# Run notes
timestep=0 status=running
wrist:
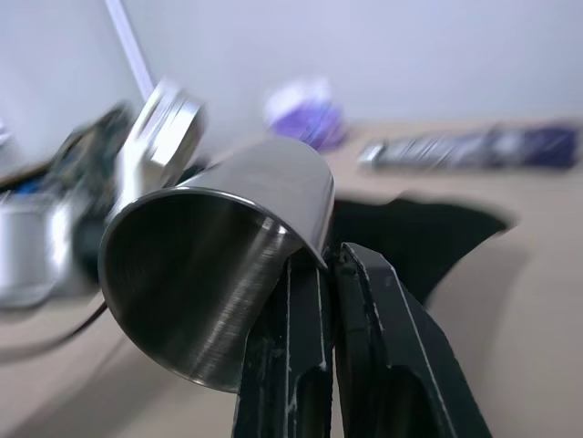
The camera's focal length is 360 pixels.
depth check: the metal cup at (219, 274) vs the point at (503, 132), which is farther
That's the point at (503, 132).
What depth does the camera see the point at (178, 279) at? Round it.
Its depth is about 12 centimetres.
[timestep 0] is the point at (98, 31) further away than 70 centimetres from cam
Yes.
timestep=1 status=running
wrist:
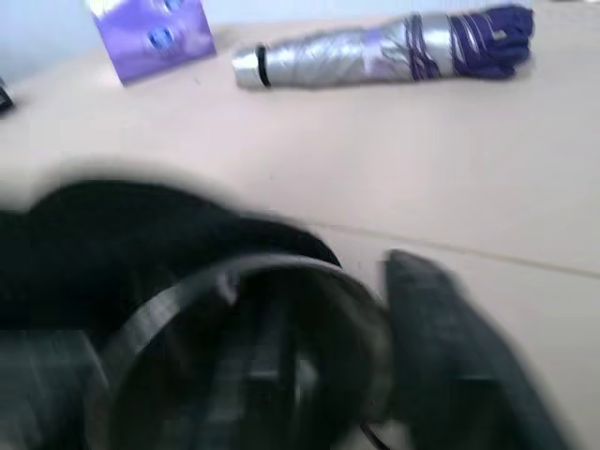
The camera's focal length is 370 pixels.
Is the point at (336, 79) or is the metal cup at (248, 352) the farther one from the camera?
Probably the point at (336, 79).
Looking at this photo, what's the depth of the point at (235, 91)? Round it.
I'd say 37 centimetres.
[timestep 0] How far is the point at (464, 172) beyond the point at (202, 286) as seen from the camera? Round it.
Depth difference is 29 centimetres.
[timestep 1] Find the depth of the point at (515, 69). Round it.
The point at (515, 69) sits about 28 centimetres away.
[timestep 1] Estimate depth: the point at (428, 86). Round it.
The camera is 29 centimetres from the point at (428, 86).
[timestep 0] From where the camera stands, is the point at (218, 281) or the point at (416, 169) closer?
It looks like the point at (218, 281) is nearer.
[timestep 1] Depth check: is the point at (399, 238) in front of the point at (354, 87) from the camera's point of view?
Yes.
